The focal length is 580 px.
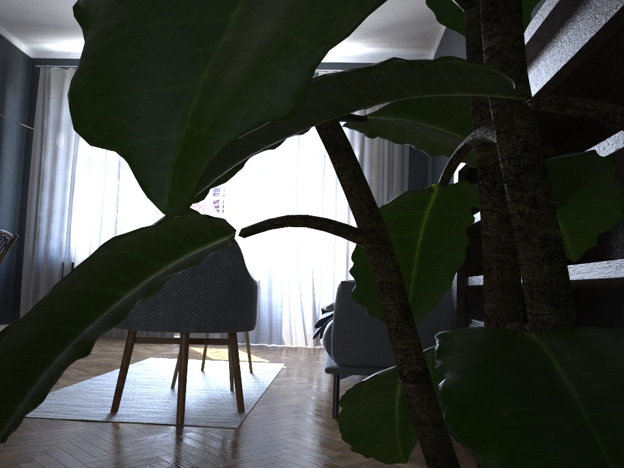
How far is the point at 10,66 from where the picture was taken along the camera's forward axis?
586 centimetres

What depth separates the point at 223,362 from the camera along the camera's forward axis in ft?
13.5

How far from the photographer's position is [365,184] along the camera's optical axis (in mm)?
327

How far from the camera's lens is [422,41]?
564 cm

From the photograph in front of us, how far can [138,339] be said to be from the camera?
96.6 inches

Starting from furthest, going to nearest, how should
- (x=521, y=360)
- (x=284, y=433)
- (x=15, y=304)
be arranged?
(x=15, y=304) > (x=284, y=433) > (x=521, y=360)

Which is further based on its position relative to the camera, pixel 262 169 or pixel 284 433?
pixel 262 169

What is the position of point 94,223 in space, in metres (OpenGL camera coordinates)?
(-2.22, 0.11, -5.86)

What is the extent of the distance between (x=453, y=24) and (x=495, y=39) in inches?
12.0

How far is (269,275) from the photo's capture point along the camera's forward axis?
5.67 m

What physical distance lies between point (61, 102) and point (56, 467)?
5.19 m

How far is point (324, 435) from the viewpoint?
2.17m

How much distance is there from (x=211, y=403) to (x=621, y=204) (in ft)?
8.20

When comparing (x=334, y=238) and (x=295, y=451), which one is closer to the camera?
(x=295, y=451)

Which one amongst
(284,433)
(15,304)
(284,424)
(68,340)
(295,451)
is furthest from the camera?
(15,304)

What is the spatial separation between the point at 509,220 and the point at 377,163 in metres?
5.53

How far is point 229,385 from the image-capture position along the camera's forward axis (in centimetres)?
318

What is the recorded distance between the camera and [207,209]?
6.22m

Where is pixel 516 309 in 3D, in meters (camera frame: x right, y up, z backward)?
(0.10, -0.04, -0.28)

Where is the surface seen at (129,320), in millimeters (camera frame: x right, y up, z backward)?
(-737, -349, -2314)

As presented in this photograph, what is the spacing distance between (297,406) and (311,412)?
14 cm

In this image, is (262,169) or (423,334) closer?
(423,334)

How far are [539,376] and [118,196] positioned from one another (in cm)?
603
